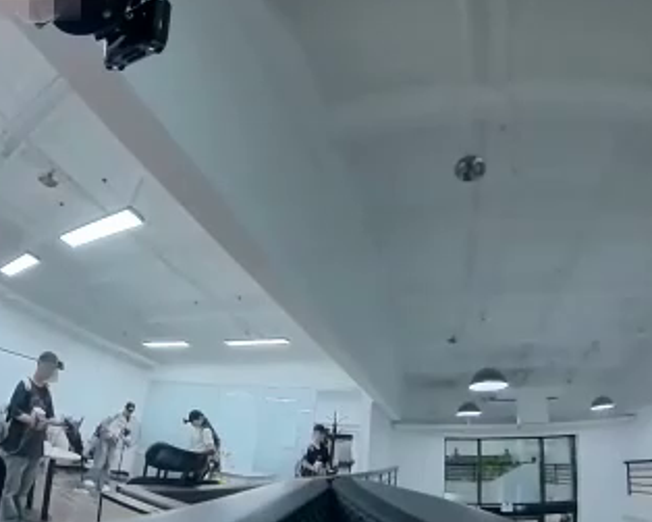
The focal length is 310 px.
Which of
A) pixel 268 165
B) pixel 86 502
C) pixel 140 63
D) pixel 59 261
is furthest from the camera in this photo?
pixel 59 261

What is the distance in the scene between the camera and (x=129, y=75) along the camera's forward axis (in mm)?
891

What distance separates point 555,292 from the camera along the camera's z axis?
12.933 feet

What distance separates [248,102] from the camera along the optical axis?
1.65m

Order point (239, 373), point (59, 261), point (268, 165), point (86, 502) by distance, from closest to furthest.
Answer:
point (268, 165) → point (86, 502) → point (59, 261) → point (239, 373)

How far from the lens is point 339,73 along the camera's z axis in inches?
88.21

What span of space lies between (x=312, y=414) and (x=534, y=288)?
166.15 inches

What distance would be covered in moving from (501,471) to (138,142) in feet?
23.89

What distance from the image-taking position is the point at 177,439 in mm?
5504

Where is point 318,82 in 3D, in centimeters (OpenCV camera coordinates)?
(-5.8, -135.3, 230.5)

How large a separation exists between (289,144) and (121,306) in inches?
233.24

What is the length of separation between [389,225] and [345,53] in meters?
1.85

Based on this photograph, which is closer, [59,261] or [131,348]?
[59,261]

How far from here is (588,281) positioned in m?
3.64

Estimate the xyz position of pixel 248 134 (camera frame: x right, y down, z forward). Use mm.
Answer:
(-402, -669, 1623)

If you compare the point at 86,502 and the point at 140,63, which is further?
the point at 86,502

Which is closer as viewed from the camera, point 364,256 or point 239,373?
point 364,256

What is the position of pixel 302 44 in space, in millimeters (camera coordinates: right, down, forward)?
(-169, -1526, 2079)

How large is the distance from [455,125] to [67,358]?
722.0 cm

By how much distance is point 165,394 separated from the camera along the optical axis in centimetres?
620.0

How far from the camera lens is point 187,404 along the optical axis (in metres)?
5.91

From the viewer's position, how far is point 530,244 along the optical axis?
11.012 feet

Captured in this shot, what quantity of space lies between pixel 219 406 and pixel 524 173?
20.537 feet
